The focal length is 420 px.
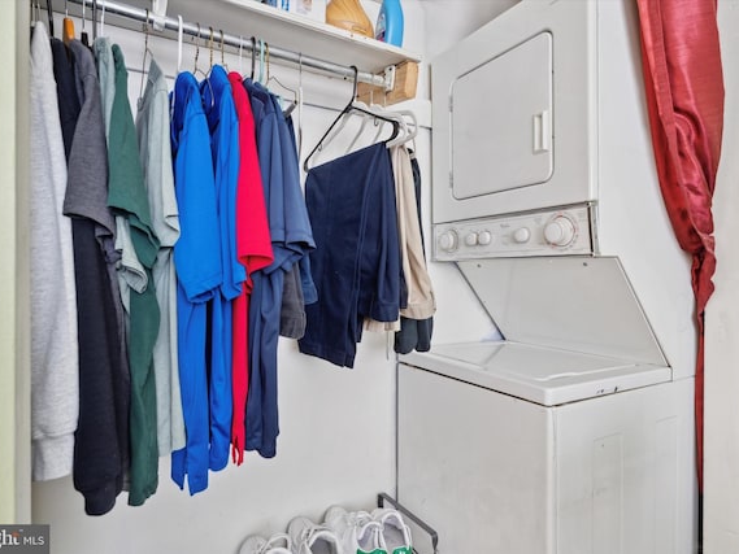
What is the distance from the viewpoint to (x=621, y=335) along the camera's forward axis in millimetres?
1557

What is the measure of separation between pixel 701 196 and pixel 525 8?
913 mm

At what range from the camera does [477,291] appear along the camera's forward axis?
2039mm

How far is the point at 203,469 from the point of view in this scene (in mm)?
1020

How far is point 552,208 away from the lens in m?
1.40

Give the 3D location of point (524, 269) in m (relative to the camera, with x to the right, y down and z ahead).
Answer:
(0.63, -0.03, 1.69)

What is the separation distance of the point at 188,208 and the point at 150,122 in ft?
0.78

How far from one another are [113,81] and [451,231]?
4.29ft

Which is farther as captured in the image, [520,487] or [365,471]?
[365,471]

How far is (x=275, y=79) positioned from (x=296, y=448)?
149 centimetres

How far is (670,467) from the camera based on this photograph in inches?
59.4

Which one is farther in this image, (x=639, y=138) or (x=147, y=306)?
(x=639, y=138)

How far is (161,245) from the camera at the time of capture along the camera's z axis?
3.13 feet

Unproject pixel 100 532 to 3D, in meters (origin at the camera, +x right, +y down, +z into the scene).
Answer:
(-0.92, 0.88, 1.44)

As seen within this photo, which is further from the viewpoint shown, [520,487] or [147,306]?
[520,487]

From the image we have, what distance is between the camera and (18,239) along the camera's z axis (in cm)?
55

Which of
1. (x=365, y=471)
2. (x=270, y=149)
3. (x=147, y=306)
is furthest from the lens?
(x=365, y=471)

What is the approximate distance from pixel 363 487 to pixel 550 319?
1132 millimetres

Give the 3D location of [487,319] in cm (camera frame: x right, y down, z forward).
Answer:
(60, 22, 212)

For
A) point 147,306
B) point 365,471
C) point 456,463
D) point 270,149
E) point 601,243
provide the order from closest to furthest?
1. point 147,306
2. point 270,149
3. point 601,243
4. point 456,463
5. point 365,471

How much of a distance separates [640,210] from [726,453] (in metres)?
0.94

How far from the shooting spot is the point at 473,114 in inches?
66.5

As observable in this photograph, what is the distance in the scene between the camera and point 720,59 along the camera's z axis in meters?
1.44
